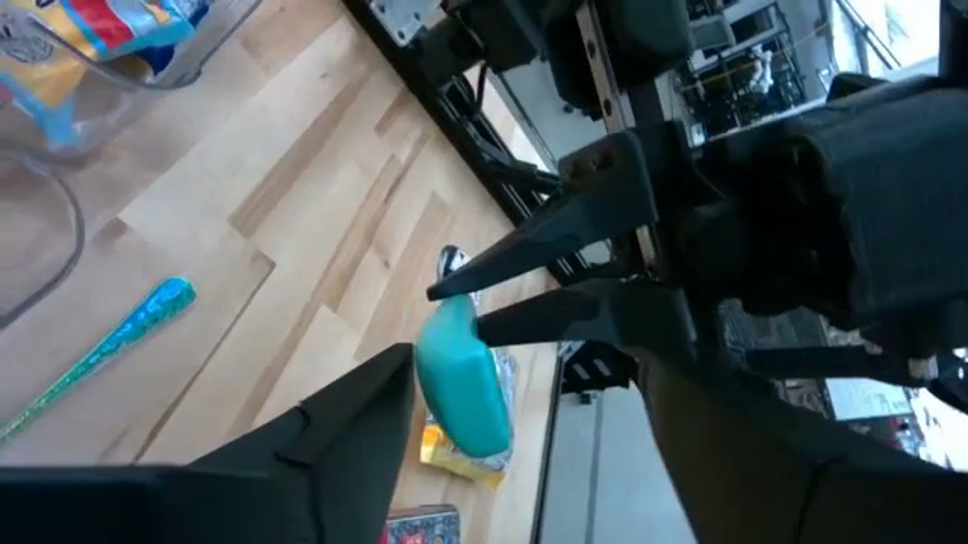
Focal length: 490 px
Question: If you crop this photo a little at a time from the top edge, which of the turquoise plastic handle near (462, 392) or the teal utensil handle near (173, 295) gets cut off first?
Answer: the teal utensil handle

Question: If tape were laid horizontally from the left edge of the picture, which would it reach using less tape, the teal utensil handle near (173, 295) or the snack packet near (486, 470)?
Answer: the teal utensil handle

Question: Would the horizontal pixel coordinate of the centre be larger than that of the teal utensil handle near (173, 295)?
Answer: yes

